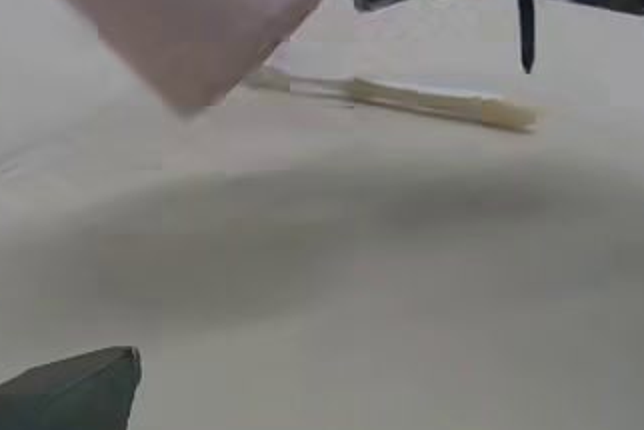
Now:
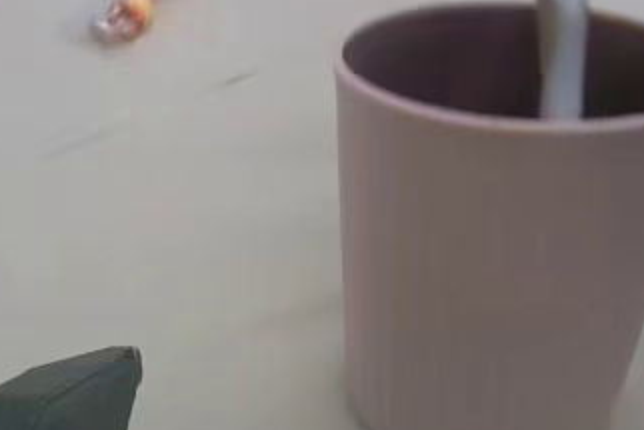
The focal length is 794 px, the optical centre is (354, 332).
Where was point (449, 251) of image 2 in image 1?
moved
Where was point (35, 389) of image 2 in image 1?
on the gripper
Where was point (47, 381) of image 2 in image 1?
on the gripper
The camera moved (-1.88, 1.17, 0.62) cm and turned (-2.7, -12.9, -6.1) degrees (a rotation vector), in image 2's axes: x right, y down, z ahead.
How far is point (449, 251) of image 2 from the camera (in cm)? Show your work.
Same point in image 1: it moved, so can't triangulate
Depth by eye ~ 15.5 cm
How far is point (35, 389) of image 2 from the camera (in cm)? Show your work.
Same point in image 1: it moves with the camera, so can't triangulate
Depth by eye ~ 7.7 cm
